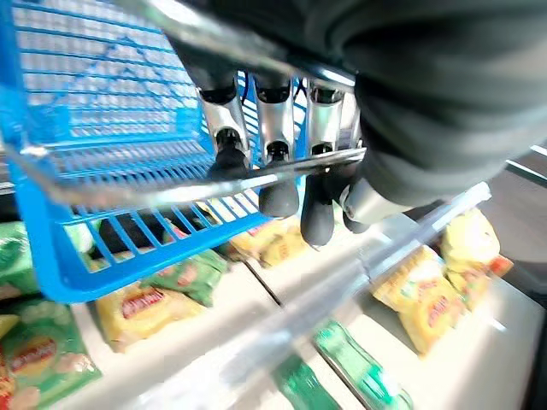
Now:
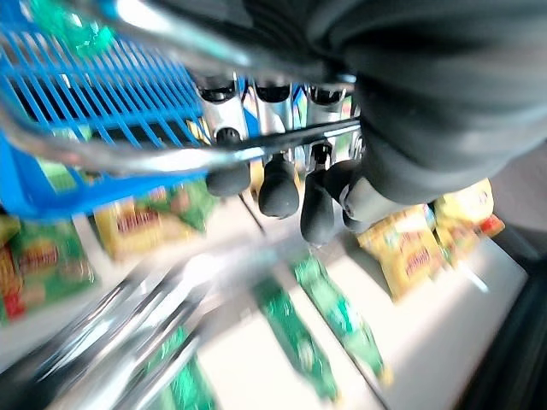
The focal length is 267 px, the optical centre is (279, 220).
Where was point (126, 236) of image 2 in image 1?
[130, 322]
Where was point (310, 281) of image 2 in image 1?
[335, 349]
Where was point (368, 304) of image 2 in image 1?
[396, 366]
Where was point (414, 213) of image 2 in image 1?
[425, 259]
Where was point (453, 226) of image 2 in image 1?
[464, 270]
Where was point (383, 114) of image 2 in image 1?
on the gripper
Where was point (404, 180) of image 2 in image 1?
on the gripper
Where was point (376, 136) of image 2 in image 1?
on the gripper
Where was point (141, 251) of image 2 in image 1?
[146, 335]
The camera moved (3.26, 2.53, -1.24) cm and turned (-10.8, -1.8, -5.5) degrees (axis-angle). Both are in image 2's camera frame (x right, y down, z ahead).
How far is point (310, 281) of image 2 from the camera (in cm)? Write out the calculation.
In image 1: (335, 349)
Lens distortion: small
With the camera's turn undone = (335, 349) rotated by (10.8, 1.8, 5.5) degrees = (330, 297)
Parallax in x = 330 - 310 = 20 px
Pixels from centre = 330 - 279 = 51 px
Depth = (focal length × move right - pixels from centre × move ahead) / parallax = (267 × 3.26 - 51 × (-1.24)) / 20 = (870.42 - (-63.24)) / 20 = 933.66 / 20 = 46.7 cm
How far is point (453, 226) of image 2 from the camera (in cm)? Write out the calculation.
In image 1: (464, 270)
Lens distortion: small
With the camera's turn undone = (464, 270) rotated by (10.8, 1.8, 5.5) degrees = (469, 237)
Parallax in x = 469 - 453 = 16 px
Pixels from centre = 469 - 279 = 190 px
Depth = (focal length × move right - pixels from centre × move ahead) / parallax = (267 × 3.26 - 190 × (-1.24)) / 16 = (870.42 - (-235.6)) / 16 = 1106.02 / 16 = 69.1 cm
